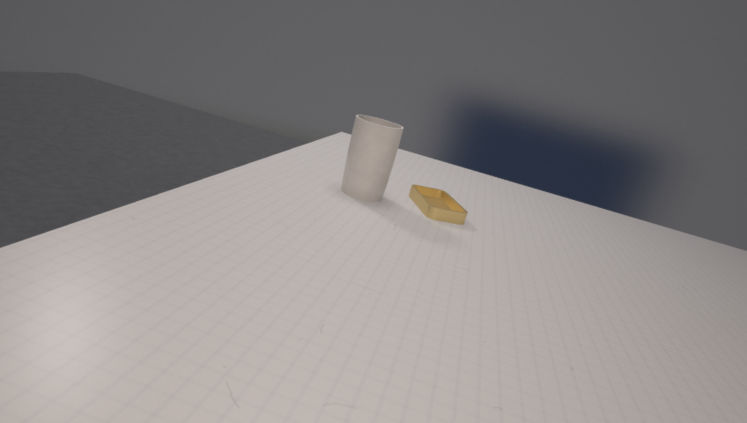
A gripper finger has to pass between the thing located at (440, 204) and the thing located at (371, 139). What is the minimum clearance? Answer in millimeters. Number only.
48
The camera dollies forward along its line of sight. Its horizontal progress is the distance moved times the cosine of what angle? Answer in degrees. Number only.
17
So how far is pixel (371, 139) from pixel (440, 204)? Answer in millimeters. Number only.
153
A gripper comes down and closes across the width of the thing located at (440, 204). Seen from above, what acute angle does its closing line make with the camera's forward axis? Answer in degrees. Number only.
78
